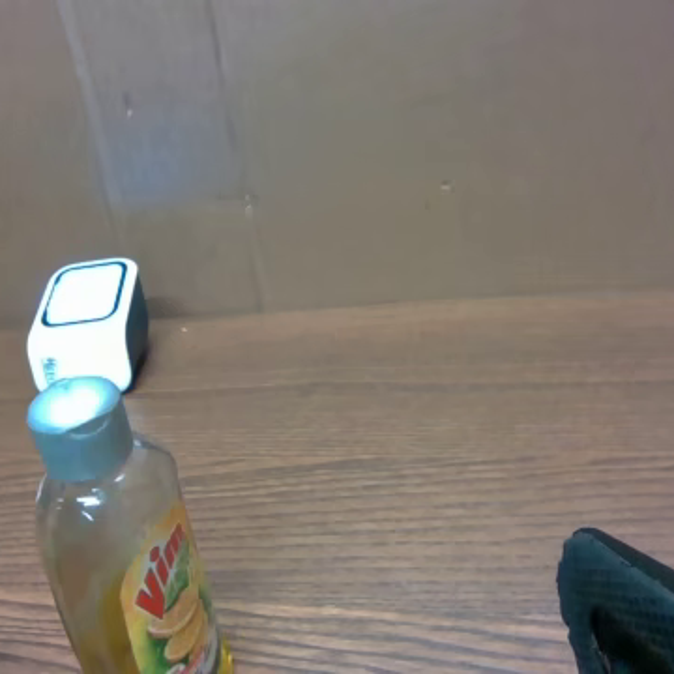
Along the gripper's pointing direction, the yellow dish-soap bottle lies ahead of the fingertips by 0.092 meters.
Measured left/right from the fingertips, the yellow dish-soap bottle sits 0.055 meters left.
